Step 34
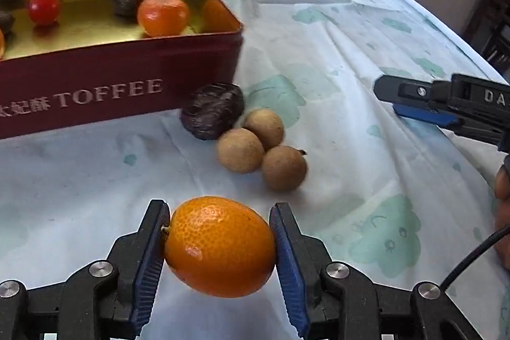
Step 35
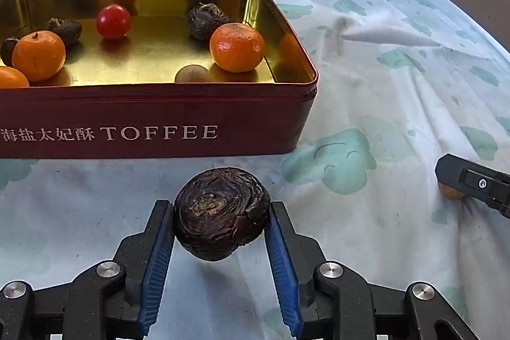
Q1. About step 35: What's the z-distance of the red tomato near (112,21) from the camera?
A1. about 24.2 centimetres

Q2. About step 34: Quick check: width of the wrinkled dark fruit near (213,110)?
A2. about 3.6 centimetres

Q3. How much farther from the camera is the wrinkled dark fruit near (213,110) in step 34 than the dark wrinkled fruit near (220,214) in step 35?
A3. 5.9 centimetres

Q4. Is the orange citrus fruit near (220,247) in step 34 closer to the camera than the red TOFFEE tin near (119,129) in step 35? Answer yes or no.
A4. yes

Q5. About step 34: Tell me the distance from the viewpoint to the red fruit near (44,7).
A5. about 22.6 centimetres

